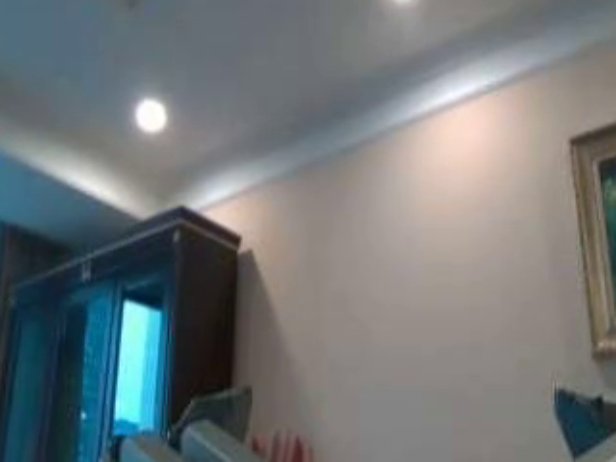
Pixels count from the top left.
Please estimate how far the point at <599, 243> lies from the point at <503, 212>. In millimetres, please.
That's roughly 417mm.
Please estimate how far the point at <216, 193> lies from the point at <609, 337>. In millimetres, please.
That's roughly 2338mm.
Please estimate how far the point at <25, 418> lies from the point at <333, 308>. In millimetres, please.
That's roughly 2040mm.
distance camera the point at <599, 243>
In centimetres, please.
Its depth is about 225.9cm.
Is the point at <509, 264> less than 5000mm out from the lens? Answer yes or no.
Yes.
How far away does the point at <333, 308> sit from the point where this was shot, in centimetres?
The point at <333, 308> sits about 301.4cm away.
